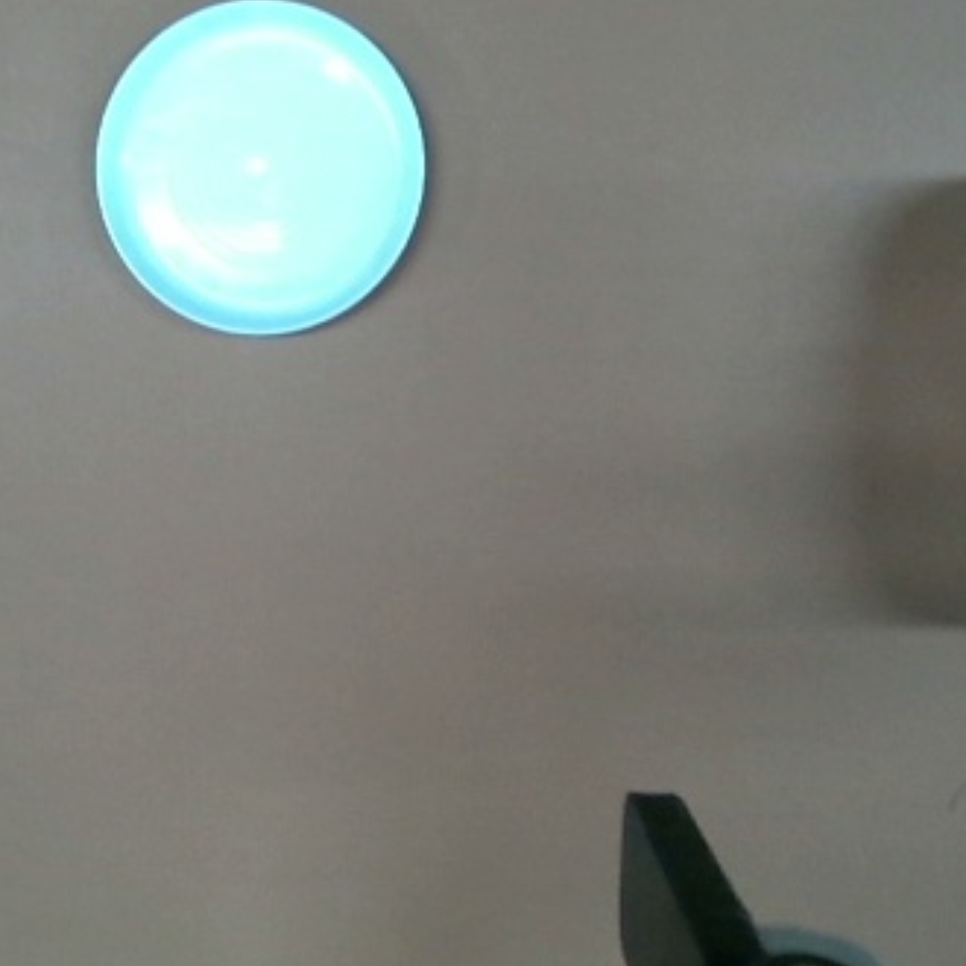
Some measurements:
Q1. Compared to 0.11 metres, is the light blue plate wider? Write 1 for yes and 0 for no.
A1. 1

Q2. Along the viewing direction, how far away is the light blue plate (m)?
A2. ~0.646 metres.

